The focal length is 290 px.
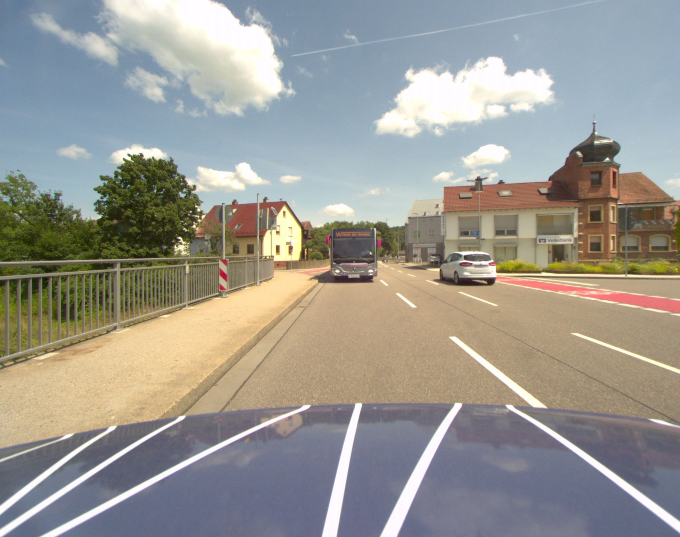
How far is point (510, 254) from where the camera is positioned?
95.5ft

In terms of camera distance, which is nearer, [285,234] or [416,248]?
[285,234]

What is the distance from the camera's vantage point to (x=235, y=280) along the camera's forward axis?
11.2 metres

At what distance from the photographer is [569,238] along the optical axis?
87.0 feet

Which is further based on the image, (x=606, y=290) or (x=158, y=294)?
(x=606, y=290)

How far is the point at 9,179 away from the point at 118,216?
1622cm

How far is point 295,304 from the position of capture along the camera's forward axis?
9.42 metres

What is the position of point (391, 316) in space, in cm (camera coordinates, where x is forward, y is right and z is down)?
(775, 139, 126)

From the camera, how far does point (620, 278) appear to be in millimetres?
16097

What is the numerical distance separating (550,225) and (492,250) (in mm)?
6276

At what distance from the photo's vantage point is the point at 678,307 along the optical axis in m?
7.62

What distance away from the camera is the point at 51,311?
4.51 m

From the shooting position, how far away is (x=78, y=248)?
31.1 metres

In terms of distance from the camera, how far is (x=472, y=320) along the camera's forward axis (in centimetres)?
699

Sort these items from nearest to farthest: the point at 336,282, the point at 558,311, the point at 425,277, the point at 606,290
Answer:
the point at 558,311 → the point at 606,290 → the point at 336,282 → the point at 425,277

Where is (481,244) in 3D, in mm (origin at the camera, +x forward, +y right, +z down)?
(29122, 14555, -2411)

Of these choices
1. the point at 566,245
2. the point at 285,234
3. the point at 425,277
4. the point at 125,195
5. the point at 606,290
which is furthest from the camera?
the point at 285,234

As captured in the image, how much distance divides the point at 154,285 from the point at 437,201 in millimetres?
54781

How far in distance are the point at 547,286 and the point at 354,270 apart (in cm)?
933

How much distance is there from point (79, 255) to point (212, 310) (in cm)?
3107

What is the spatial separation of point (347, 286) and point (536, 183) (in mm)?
28419

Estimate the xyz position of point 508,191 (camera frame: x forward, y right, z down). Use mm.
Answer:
(30044, 18097, -8163)
